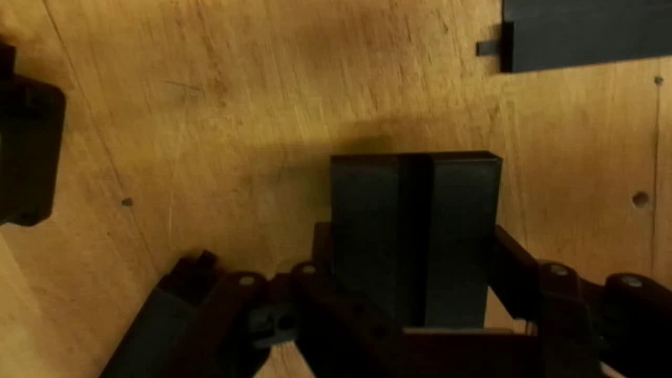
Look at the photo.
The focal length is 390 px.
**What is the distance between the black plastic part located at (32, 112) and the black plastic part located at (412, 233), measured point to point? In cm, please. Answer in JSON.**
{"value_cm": 19.4}

